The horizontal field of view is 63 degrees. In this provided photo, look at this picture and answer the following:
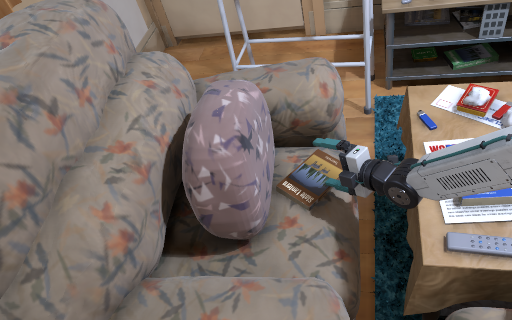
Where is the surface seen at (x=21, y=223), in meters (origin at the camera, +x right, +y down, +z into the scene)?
(-0.398, 0.108, 0.716)

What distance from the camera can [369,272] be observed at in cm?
139.5

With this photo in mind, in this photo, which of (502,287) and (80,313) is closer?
(80,313)

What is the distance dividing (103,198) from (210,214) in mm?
219

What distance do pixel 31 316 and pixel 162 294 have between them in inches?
8.64

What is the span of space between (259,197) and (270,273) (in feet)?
0.580

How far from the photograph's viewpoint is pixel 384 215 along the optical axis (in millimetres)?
1524

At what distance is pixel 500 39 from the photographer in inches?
67.93

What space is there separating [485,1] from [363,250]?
1.063 m

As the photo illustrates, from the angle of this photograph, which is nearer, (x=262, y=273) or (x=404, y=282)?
(x=262, y=273)

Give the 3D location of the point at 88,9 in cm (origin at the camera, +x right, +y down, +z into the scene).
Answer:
(-40.8, -36.6, 102.6)

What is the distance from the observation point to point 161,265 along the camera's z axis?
3.337 feet

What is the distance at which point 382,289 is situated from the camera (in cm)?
133.7

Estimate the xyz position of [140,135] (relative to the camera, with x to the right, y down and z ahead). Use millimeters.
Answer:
(-256, -54, 933)

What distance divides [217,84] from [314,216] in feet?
1.291

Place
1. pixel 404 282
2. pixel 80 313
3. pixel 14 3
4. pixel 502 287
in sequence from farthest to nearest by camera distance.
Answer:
pixel 14 3 > pixel 404 282 > pixel 502 287 > pixel 80 313

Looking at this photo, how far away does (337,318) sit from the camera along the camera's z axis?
70.8 cm

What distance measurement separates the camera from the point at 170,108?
1036mm

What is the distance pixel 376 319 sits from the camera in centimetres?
127.2

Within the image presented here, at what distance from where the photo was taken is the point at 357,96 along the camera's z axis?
79.55 inches

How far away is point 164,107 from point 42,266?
45.3 centimetres

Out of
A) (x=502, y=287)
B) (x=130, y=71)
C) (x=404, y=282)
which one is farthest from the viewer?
(x=404, y=282)

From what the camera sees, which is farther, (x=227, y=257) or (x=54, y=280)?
(x=227, y=257)
